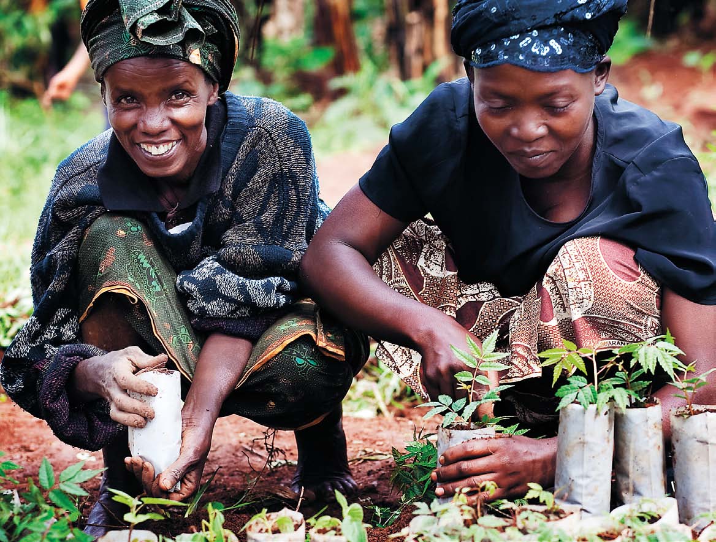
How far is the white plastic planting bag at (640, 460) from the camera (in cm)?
210.5
